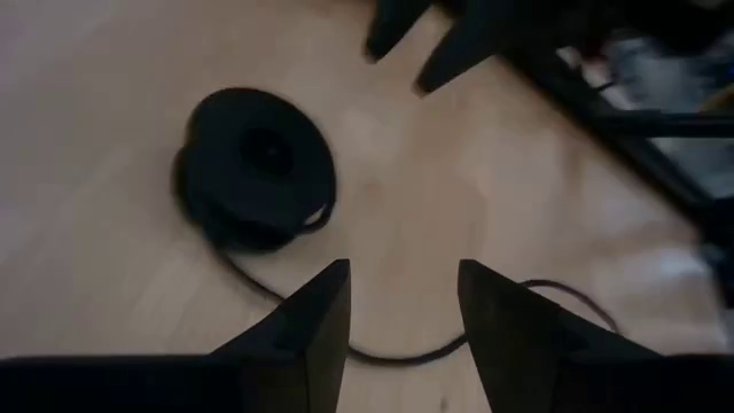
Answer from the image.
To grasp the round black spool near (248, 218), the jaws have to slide left.
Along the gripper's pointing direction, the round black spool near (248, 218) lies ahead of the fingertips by 5 cm.
